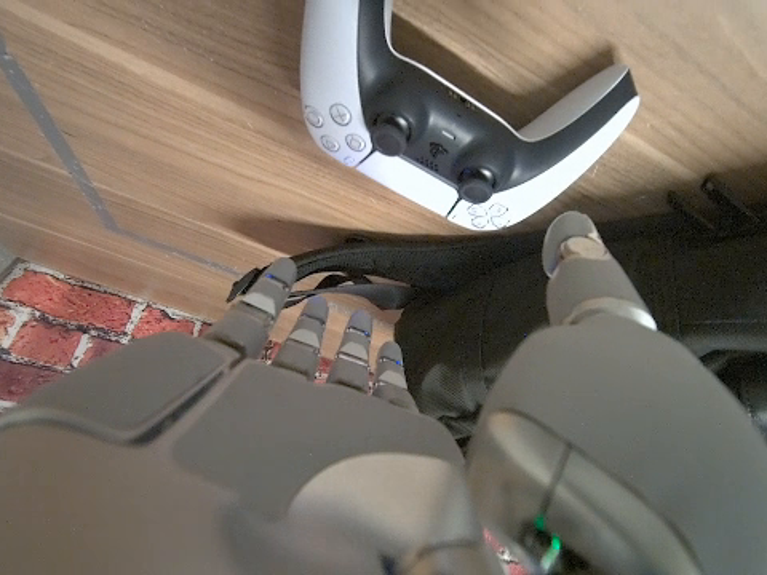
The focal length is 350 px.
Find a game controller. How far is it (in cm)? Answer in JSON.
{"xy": [395, 122], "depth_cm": 16.1}
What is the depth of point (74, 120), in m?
0.28
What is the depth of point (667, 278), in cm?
20.6
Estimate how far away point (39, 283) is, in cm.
59.8
